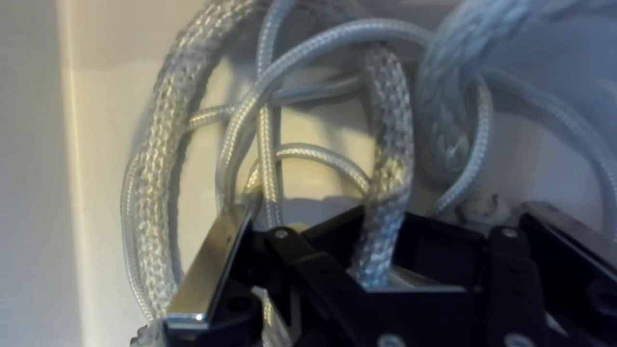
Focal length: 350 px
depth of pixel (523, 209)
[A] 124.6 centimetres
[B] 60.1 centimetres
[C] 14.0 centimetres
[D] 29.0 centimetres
[C] 14.0 centimetres
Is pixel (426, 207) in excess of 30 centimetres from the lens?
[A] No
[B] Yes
[A] No
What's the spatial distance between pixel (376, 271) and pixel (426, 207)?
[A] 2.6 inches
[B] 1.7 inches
[A] 2.6 inches
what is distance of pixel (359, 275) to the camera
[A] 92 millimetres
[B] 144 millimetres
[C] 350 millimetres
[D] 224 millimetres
[A] 92 millimetres
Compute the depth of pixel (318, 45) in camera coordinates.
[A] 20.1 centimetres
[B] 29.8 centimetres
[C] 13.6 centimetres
[C] 13.6 centimetres
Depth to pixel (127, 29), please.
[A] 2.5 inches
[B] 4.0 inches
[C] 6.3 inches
[C] 6.3 inches
